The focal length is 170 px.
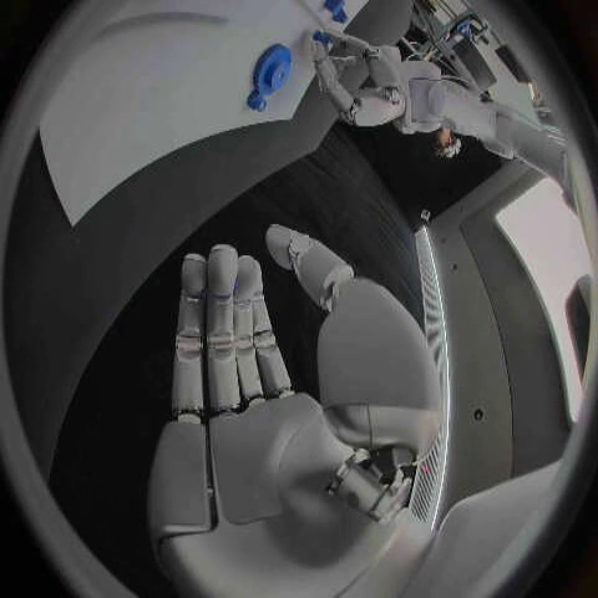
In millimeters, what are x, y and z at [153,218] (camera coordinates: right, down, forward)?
(-186, -84, 166)

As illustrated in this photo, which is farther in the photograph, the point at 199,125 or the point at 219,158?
the point at 219,158

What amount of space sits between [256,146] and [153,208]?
8.65 inches

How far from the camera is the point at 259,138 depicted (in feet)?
0.874

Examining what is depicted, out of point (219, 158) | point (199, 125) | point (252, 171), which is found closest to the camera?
point (199, 125)

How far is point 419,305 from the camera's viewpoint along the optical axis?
141.0 centimetres

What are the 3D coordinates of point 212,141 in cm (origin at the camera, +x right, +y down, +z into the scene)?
(-10.9, -16.8, 17.1)

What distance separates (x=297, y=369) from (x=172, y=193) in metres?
0.589

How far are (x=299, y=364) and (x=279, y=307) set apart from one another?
19.7 centimetres

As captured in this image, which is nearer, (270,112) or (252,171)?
(270,112)

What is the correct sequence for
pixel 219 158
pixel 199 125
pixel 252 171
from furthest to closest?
pixel 252 171 > pixel 219 158 > pixel 199 125

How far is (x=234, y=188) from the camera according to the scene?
0.332 m

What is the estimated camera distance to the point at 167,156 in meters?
0.125

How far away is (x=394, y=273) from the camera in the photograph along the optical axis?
4.341 feet

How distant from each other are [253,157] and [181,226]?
7.42 inches

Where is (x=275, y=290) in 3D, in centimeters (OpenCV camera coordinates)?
(-7.2, -2.3, 66.2)

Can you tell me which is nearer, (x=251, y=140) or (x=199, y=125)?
(x=199, y=125)

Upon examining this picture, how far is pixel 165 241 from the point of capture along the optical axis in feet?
0.723

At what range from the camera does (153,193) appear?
0.463 feet

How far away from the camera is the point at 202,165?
7.44 inches

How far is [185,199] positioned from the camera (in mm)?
207

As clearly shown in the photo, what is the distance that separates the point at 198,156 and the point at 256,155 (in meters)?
0.170

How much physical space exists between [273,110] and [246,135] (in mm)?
61
